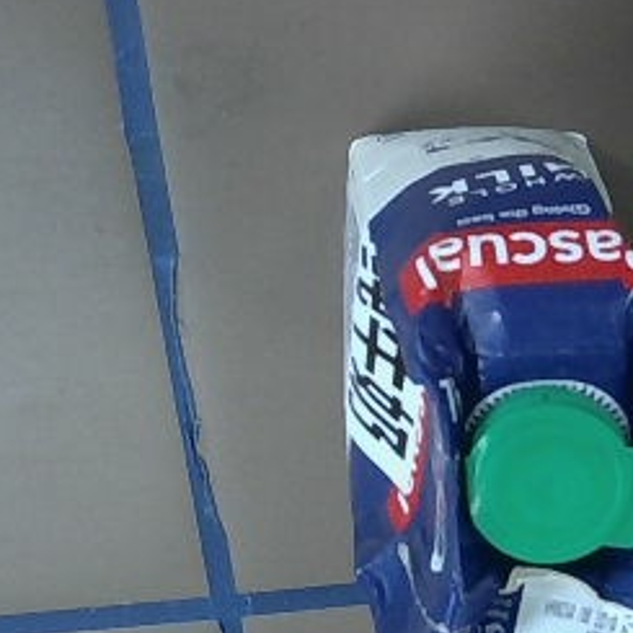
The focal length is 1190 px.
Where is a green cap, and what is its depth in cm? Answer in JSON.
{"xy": [561, 487], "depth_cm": 21.5}
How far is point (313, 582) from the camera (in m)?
0.446
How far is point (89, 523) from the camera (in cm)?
43.4
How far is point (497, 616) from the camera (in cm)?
22.7
